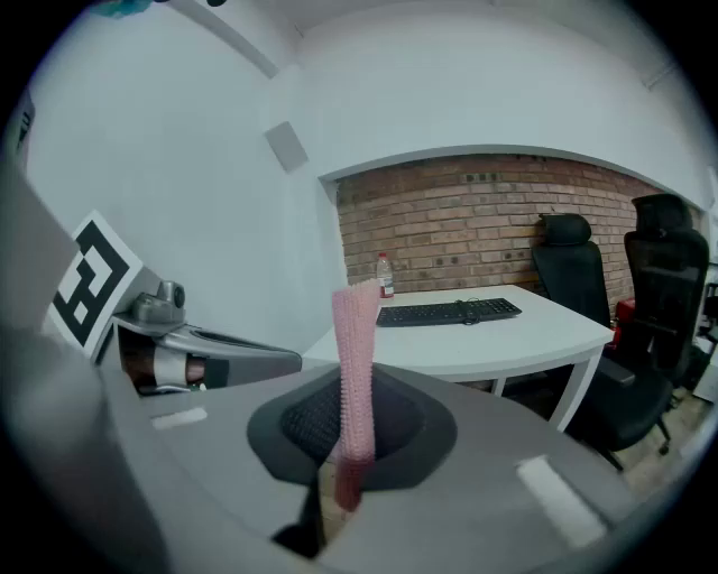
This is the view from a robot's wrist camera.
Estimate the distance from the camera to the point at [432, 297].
0.730 metres
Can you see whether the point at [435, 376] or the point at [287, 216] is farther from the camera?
The point at [287, 216]
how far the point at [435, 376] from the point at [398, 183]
0.877 metres
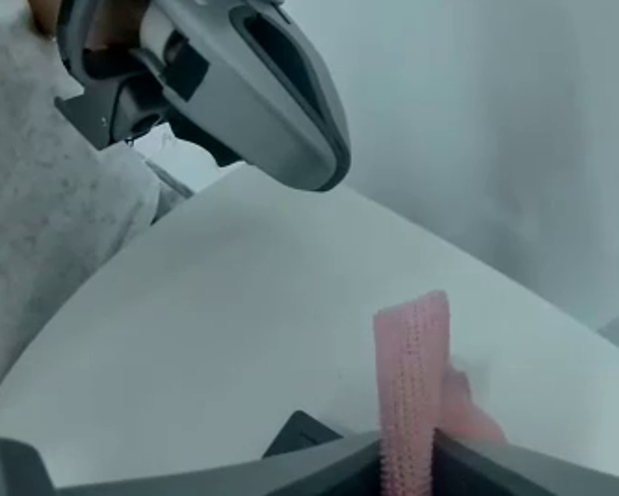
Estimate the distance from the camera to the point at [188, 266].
0.203 metres
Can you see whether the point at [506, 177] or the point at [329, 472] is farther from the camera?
The point at [506, 177]
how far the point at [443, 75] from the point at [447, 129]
0.061 metres
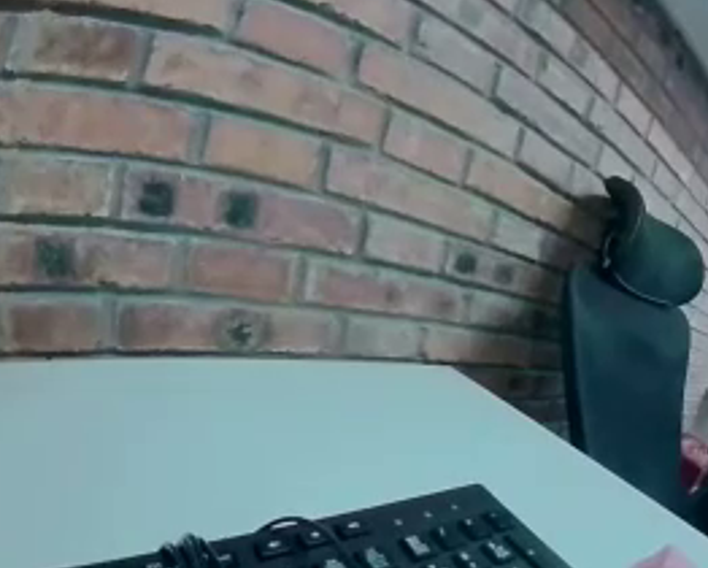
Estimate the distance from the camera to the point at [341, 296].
0.495 metres
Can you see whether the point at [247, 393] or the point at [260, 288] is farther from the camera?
The point at [260, 288]
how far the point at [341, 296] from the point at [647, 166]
0.641 metres
